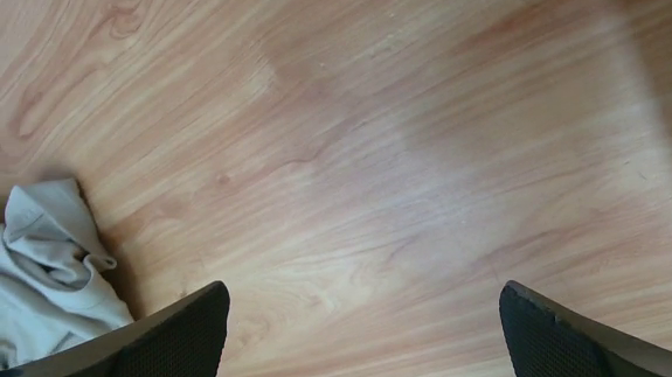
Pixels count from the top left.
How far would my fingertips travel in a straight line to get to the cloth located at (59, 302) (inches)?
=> 10.0
